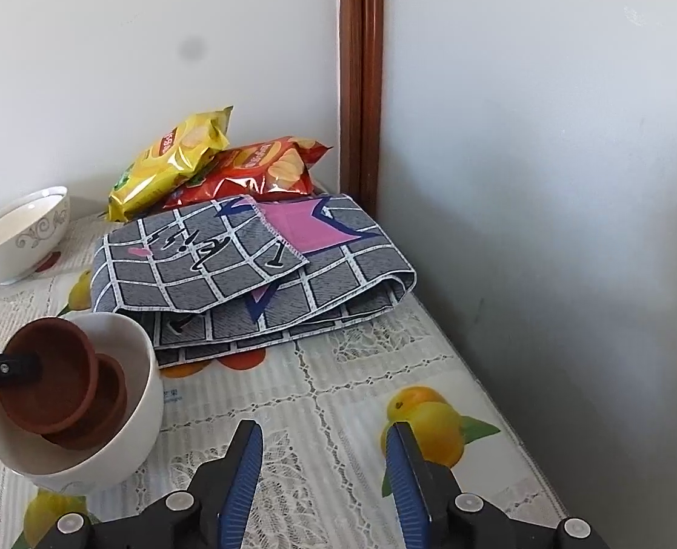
The camera sees the brown wood post located at [361, 58] at a depth of 51 centimetres.
Along the camera's viewing axis, the spot at [600, 245] is 25 centimetres out.
Between the spot at [86, 189] and the spot at [398, 528], the one that comes first in depth is the spot at [398, 528].
The spot at [600, 245] and the spot at [77, 344] sit about 38 centimetres from each other.
